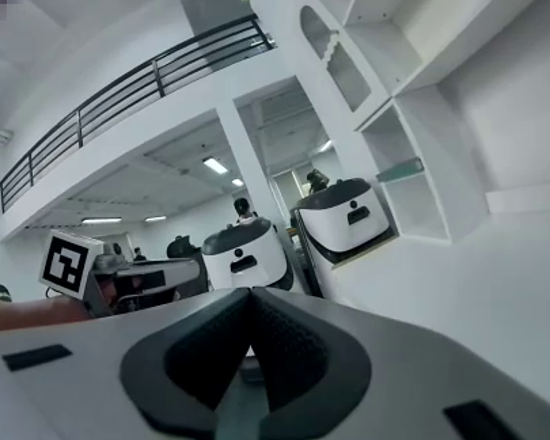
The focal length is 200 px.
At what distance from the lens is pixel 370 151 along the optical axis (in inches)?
31.93

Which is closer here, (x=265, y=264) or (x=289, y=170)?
(x=265, y=264)

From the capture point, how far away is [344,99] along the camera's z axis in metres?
0.78

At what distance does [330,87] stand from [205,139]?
8.885 ft

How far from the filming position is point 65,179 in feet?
6.61

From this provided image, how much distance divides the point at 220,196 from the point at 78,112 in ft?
11.43

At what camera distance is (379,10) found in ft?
1.53

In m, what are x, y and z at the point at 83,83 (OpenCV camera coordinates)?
(-3.209, -2.184, 2.092)

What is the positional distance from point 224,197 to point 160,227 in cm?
187.4

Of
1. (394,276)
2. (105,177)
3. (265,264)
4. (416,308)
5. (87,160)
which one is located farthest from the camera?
(105,177)

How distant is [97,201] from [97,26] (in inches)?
138.59

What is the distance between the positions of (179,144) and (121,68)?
1595mm

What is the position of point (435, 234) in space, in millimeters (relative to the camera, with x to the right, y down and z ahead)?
(588, 70, 674)

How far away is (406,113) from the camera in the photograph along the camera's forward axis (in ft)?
1.77

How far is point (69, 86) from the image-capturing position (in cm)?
208.1

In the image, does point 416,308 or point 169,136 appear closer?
point 416,308

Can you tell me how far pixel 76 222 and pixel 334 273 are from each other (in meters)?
5.37

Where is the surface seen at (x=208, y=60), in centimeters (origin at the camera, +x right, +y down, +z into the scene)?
(-85.1, -208.9, 211.3)

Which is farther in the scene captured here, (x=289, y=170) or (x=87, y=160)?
(x=289, y=170)

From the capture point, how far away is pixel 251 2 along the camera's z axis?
5.739 feet

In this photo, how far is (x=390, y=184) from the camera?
0.82m

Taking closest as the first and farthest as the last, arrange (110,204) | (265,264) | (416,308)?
1. (416,308)
2. (265,264)
3. (110,204)

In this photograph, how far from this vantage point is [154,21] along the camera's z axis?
205.4 centimetres
